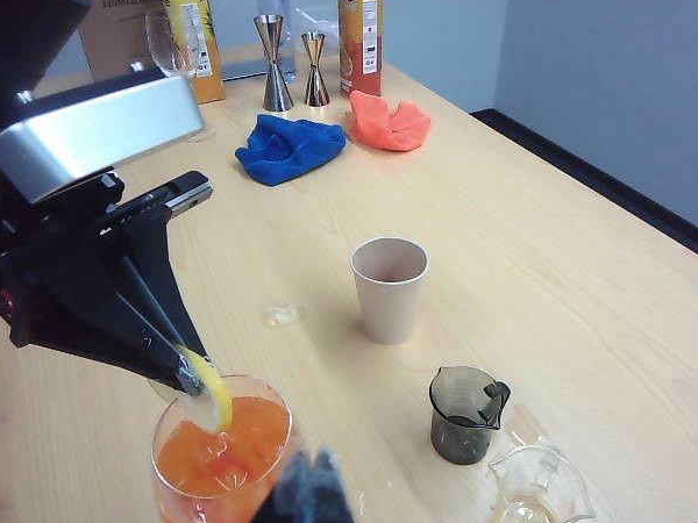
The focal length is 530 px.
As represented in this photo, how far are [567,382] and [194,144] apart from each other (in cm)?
70.7

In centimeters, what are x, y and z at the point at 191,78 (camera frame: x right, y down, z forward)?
(-30.2, -35.1, 102.1)

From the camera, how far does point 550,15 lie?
222.0 centimetres

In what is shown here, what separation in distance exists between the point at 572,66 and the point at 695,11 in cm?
57.5

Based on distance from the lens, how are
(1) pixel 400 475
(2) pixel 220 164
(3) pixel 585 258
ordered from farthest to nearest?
(2) pixel 220 164 > (3) pixel 585 258 > (1) pixel 400 475

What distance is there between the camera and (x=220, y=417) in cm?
25.3

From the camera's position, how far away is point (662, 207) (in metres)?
2.000

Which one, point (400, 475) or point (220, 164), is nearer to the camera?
point (400, 475)

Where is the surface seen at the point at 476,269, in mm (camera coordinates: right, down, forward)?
(155, 9, 640)

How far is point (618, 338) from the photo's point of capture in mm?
547

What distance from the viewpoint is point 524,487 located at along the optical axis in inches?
16.83

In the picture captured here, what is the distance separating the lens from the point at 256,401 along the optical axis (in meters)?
0.284

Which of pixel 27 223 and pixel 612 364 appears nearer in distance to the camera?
pixel 27 223

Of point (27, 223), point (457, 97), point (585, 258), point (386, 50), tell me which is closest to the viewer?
point (27, 223)

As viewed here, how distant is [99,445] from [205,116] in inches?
27.43

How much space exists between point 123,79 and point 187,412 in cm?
15.7

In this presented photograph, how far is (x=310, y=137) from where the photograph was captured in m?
0.841

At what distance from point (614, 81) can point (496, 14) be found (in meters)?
0.688

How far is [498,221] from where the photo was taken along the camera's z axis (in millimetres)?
716

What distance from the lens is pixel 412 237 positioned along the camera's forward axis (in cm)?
69.3

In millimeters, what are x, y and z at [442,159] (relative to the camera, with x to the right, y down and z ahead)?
(153, -166, 856)

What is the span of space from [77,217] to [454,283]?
1.509 ft

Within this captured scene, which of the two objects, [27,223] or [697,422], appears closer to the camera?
[27,223]
